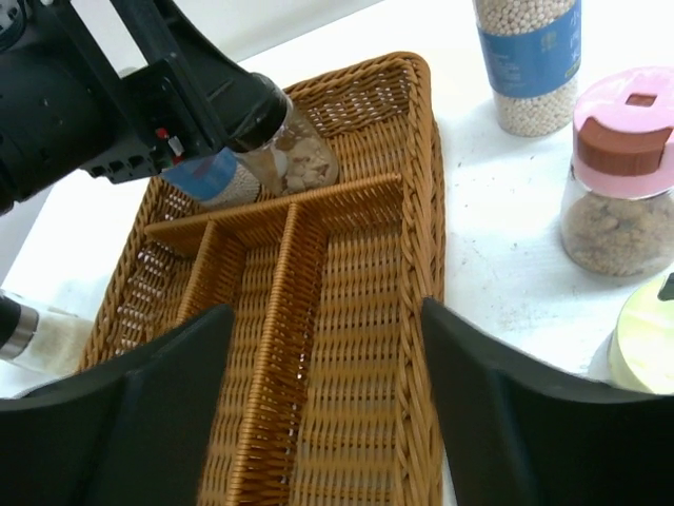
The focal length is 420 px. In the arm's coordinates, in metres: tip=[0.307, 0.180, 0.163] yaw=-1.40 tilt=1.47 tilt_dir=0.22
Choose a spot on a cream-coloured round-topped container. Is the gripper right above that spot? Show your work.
Cream-coloured round-topped container: at (642, 343)
Going straight down, the gripper lands at: (406, 372)
Offset right in the picture ≈ 0.094 m
Offset up in the picture ≈ -0.017 m (measured parallel to the ground, though from here the point appears above the landing spot)
Picture right, in the arm's axes = (cos(yaw), sin(yaw)) = (cos(-1.40), sin(-1.40)) = (0.170, -0.985)
Picture up, in the arm's axes = (-sin(yaw), cos(yaw)) = (0.985, 0.170)
Move = offset right * picture right + offset up * picture up = 0.094 * (0.170, -0.985) + (-0.017) * (0.985, 0.170) = (-0.001, -0.095) m
Goal = tip + move = (0.307, 0.180) + (-0.001, -0.095) = (0.306, 0.085) m
Length of the move = sqrt((-0.001)^2 + (-0.095)^2) = 0.095 m
Lined up (within 0.02 m)? 0.095 >= 0.02, so no
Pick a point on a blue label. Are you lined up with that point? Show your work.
Blue label: at (530, 63)
Going straight down, the gripper lands at: (406, 372)
Offset right in the picture ≈ 0.104 m
Offset up in the picture ≈ 0.173 m
Picture right, in the arm's axes = (cos(yaw), sin(yaw)) = (cos(-1.40), sin(-1.40)) = (0.170, -0.985)
Picture up, in the arm's axes = (-sin(yaw), cos(yaw)) = (0.985, 0.170)
Move = offset right * picture right + offset up * picture up = 0.104 * (0.170, -0.985) + 0.173 * (0.985, 0.170) = (0.188, -0.073) m
Goal = tip + move = (0.307, 0.180) + (0.188, -0.073) = (0.495, 0.107) m
Length of the move = sqrt(0.188^2 + (-0.073)^2) = 0.202 m
Lined up (within 0.02 m)? 0.202 >= 0.02, so no
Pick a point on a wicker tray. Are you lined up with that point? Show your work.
Wicker tray: at (323, 273)
Going straight down, the gripper lands at: (406, 372)
Offset right in the picture ≈ -0.076 m
Offset up in the picture ≈ 0.104 m
Picture right, in the arm's axes = (cos(yaw), sin(yaw)) = (cos(-1.40), sin(-1.40)) = (0.170, -0.985)
Picture up, in the arm's axes = (-sin(yaw), cos(yaw)) = (0.985, 0.170)
Move = offset right * picture right + offset up * picture up = -0.076 * (0.170, -0.985) + 0.104 * (0.985, 0.170) = (0.090, 0.093) m
Goal = tip + move = (0.307, 0.180) + (0.090, 0.093) = (0.397, 0.273) m
Length of the move = sqrt(0.090^2 + 0.093^2) = 0.129 m
Lined up (within 0.02 m)? 0.129 >= 0.02, so no
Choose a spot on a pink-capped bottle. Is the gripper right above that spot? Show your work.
Pink-capped bottle: at (618, 195)
Going straight down, the gripper lands at: (406, 372)
Offset right in the picture ≈ 0.113 m
Offset up in the picture ≈ 0.057 m
Picture right, in the arm's axes = (cos(yaw), sin(yaw)) = (cos(-1.40), sin(-1.40)) = (0.170, -0.985)
Picture up, in the arm's axes = (-sin(yaw), cos(yaw)) = (0.985, 0.170)
Move = offset right * picture right + offset up * picture up = 0.113 * (0.170, -0.985) + 0.057 * (0.985, 0.170) = (0.075, -0.102) m
Goal = tip + move = (0.307, 0.180) + (0.075, -0.102) = (0.382, 0.078) m
Length of the move = sqrt(0.075^2 + (-0.102)^2) = 0.127 m
Lined up (within 0.02 m)? 0.127 >= 0.02, so no
